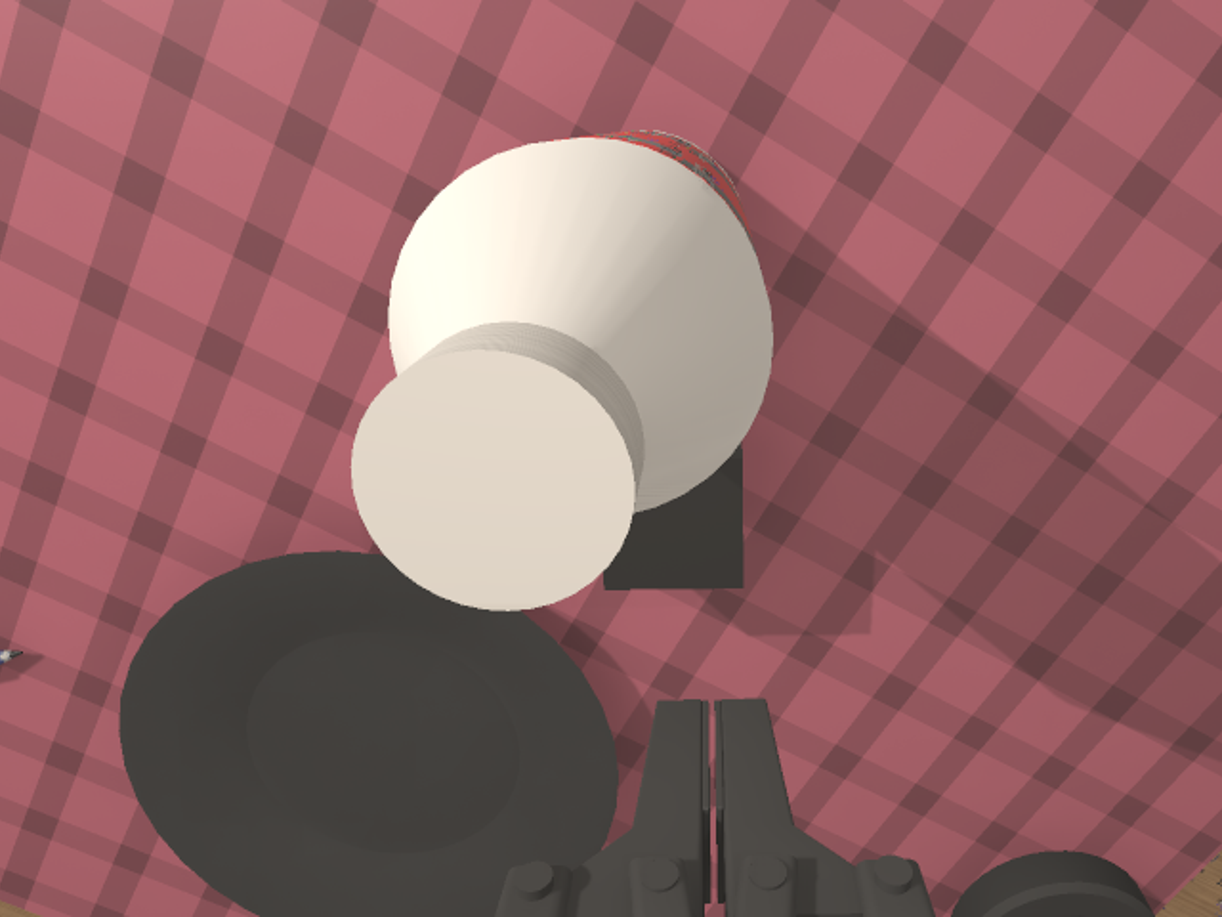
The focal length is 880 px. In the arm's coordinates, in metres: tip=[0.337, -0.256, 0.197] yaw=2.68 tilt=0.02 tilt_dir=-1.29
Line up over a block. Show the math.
Block: pixel (686, 539)
Going straight down, the gripper lands at: (715, 408)
Gap right in the picture ≈ -0.009 m
Gap up in the picture ≈ -0.029 m
Picture right, in the arm's axes = (cos(yaw), sin(yaw)) = (cos(2.68), sin(2.68)) = (-0.895, 0.445)
Picture up, in the arm's axes = (-sin(yaw), cos(yaw)) = (-0.445, -0.895)
Move = gap right * picture right + gap up * picture up = -0.009 * (-0.895, 0.445) + (-0.029) * (-0.445, -0.895) = (0.021, 0.022) m
New position = tip + move = (0.337, -0.256) + (0.021, 0.022) = (0.358, -0.234) m
Distance to move = sqrt(0.021^2 + 0.022^2) = 0.030 m
Lined up before moving (within 0.02 m)? 0.030 >= 0.02, so no
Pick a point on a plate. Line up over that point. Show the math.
Plate: pixel (361, 742)
Going straight down, the gripper lands at: (715, 408)
Gap right in the picture ≈ -0.145 m
Gap up in the picture ≈ -0.141 m
Picture right, in the arm's axes = (cos(yaw), sin(yaw)) = (cos(2.68), sin(2.68)) = (-0.895, 0.445)
Picture up, in the arm's axes = (-sin(yaw), cos(yaw)) = (-0.445, -0.895)
Move = gap right * picture right + gap up * picture up = -0.145 * (-0.895, 0.445) + (-0.141) * (-0.445, -0.895) = (0.193, 0.062) m
New position = tip + move = (0.337, -0.256) + (0.193, 0.062) = (0.530, -0.194) m
Distance to move = sqrt(0.193^2 + 0.062^2) = 0.203 m
Lined up before moving (within 0.02 m)? 0.203 >= 0.02, so no
